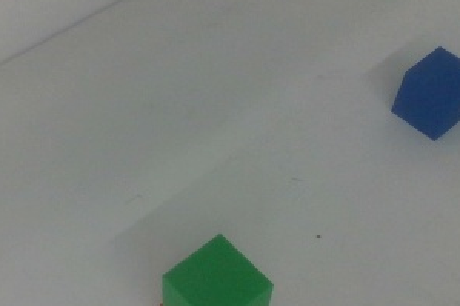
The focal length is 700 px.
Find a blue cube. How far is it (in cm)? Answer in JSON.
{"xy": [442, 80], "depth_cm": 61.8}
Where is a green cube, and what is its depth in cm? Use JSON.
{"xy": [216, 288], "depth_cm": 42.4}
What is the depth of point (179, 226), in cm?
59.7
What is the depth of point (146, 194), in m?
0.620
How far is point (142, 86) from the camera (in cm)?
70.4
